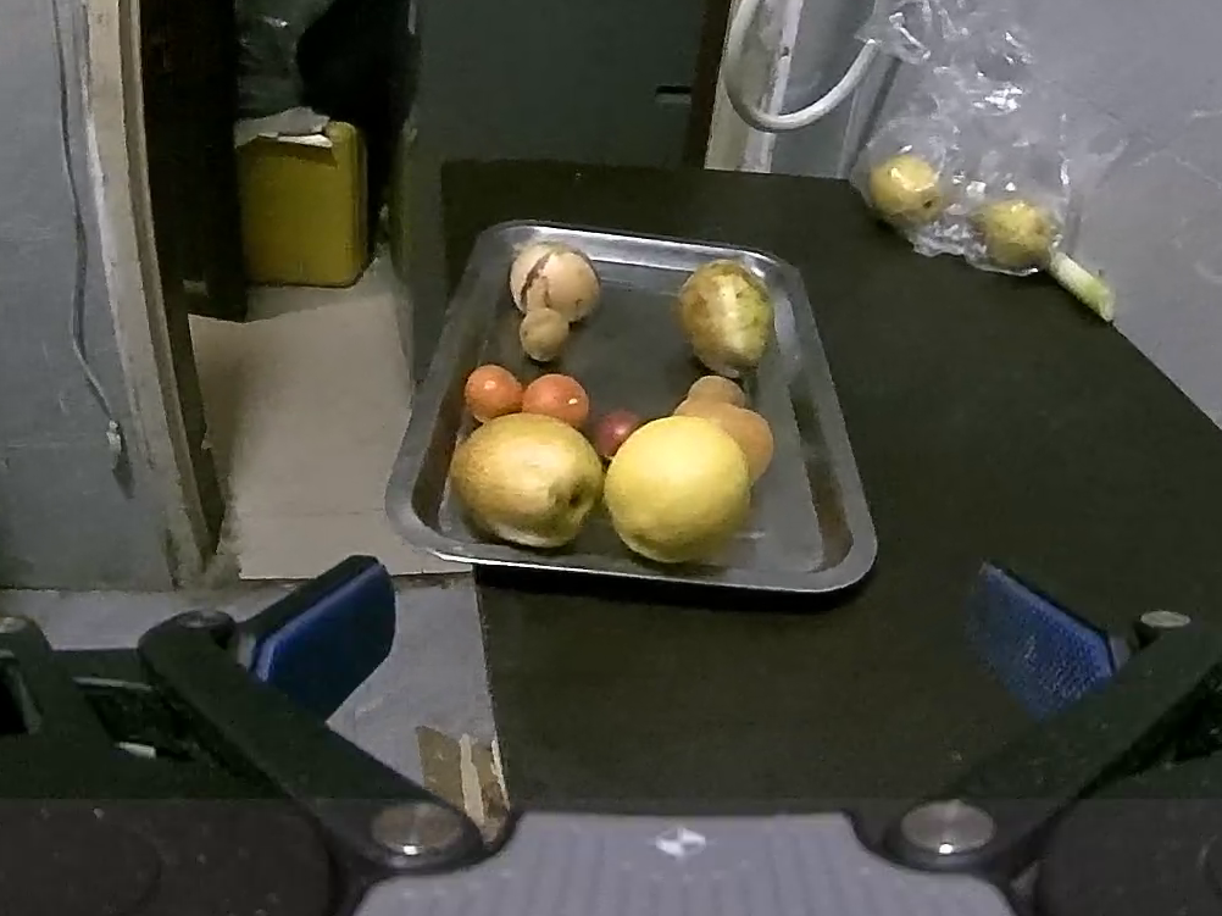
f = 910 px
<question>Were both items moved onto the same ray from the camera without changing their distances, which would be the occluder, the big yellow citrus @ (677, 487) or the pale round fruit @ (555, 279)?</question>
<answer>The big yellow citrus</answer>
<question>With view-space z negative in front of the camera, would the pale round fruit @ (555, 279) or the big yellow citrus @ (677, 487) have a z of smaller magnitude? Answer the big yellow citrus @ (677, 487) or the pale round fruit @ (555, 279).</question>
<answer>The big yellow citrus</answer>
